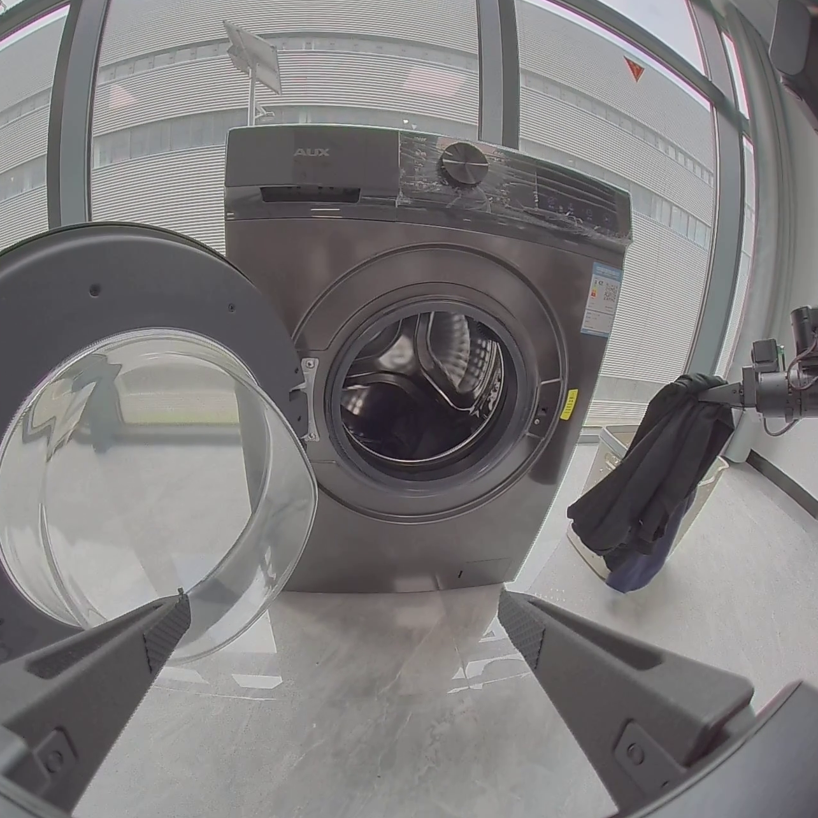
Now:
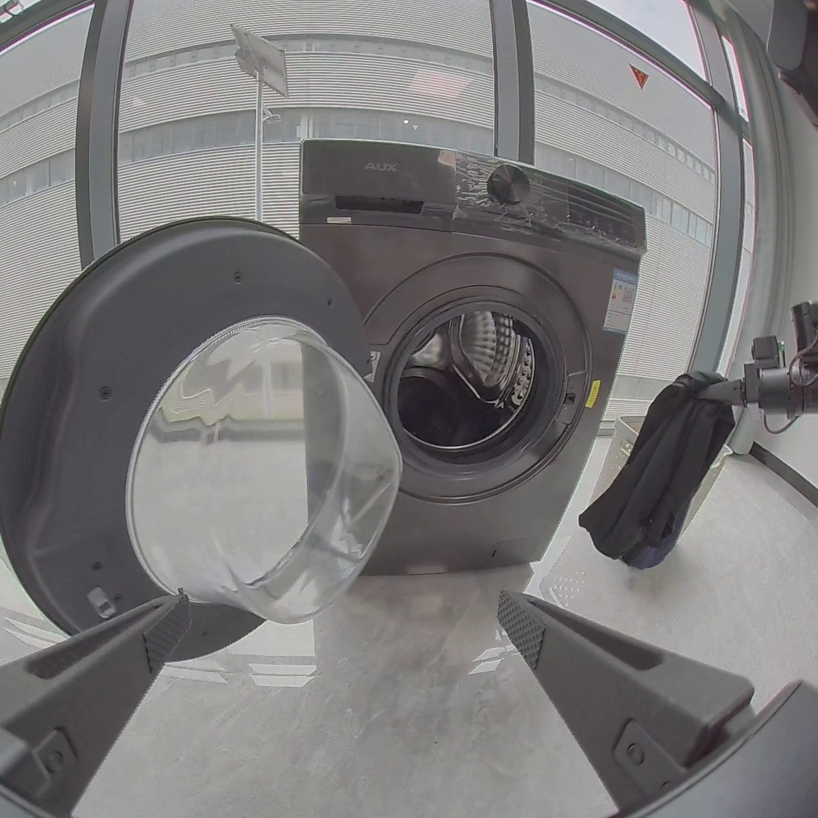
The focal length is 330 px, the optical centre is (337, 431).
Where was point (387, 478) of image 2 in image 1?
[302, 497]
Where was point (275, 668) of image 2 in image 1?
[218, 687]
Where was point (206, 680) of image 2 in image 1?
[150, 694]
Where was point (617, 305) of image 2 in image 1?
[597, 304]
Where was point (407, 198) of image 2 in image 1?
[342, 186]
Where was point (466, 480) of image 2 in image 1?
[424, 497]
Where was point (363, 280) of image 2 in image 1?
[295, 279]
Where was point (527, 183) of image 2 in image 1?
[484, 163]
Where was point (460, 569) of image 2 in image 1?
[425, 589]
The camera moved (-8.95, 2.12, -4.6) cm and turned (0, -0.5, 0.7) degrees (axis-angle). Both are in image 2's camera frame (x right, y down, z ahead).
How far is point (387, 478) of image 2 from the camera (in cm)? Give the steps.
In image 1: (302, 497)
Lens distortion: small
Without the rotation = (302, 497) rotated by (0, 0.5, -0.7) degrees = (306, 497)
Parallax in x = 306 − 387 = -81 px
Pixels from centre = 306 − 337 = -31 px
Depth = (focal length × move right − pixels from centre × move ahead) ÷ parallax = (330 × (-8.95) − (-31) × (-4.6)) ÷ (-81) = (-2953.5 − 142.6) ÷ (-81) = -3096.1 ÷ (-81) = 38.2 cm
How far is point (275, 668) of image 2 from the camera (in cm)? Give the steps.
In image 1: (218, 687)
Lens distortion: too large to triangulate
Depth ≈ 54.5 cm
